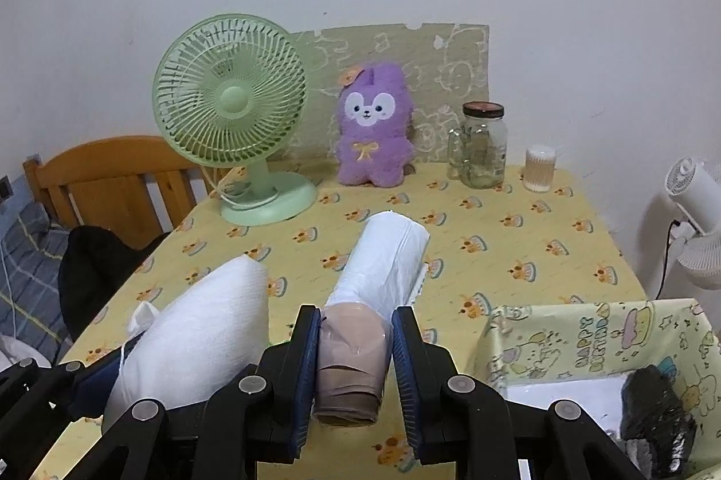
Out of the plastic-wrapped roll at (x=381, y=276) and the purple plush, the wider one in real life is the purple plush.
For the plastic-wrapped roll versus the purple plush in the camera frame, the vertical direction is down.
compared to the fabric storage box at (x=569, y=341), the purple plush is more to the left in this shot.
The photo shows the fabric storage box at (x=569, y=341), relative to the plastic-wrapped roll, on the right.
